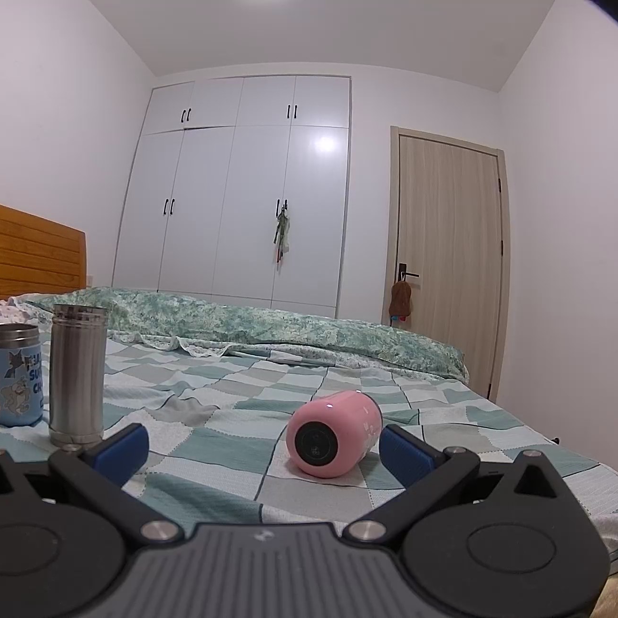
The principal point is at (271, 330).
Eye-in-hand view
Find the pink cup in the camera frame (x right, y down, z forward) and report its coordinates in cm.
(6.1, 8.8, 32.3)

